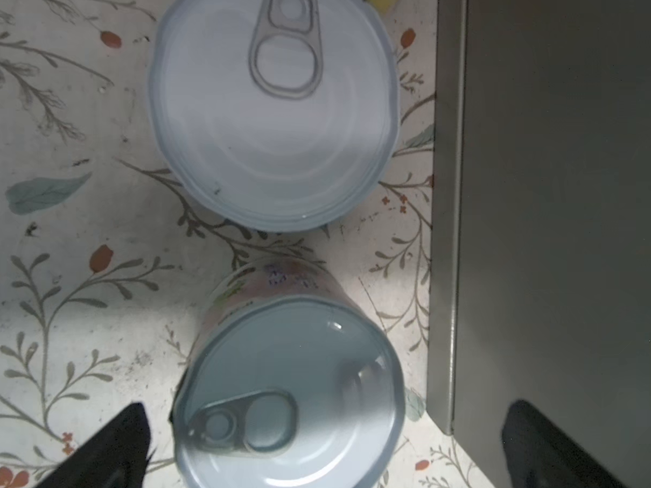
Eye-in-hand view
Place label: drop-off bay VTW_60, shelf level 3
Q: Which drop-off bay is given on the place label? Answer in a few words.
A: VTW_60
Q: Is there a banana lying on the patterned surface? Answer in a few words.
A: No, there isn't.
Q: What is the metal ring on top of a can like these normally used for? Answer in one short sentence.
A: It is pulled to open the can's lid.
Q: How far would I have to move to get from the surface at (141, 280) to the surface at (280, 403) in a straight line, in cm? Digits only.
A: 8.8
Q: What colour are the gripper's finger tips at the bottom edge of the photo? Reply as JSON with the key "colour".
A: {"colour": "black"}
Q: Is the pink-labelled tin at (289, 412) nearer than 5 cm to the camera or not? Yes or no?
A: No.
